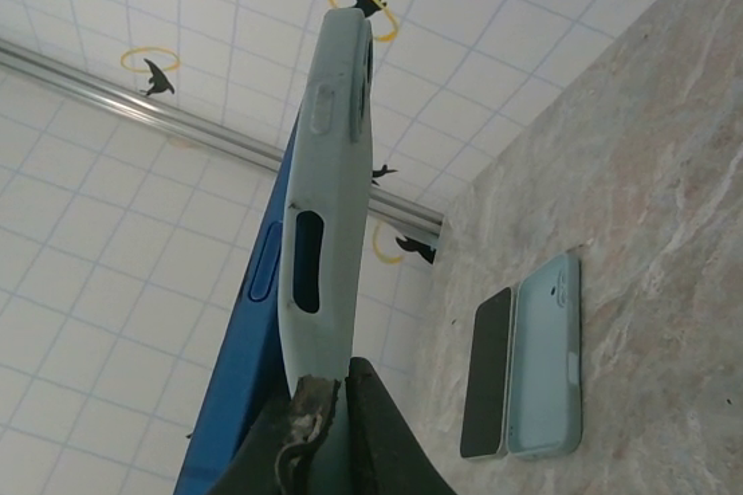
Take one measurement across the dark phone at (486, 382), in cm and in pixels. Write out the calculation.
Actual size ≈ 14.4 cm
Endpoints: (481, 456), (492, 297)
Size in the image = √((492 - 481)² + (456 - 297)²) = 159 px
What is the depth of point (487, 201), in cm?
64.8
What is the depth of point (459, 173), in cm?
75.2
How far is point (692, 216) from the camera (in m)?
0.311
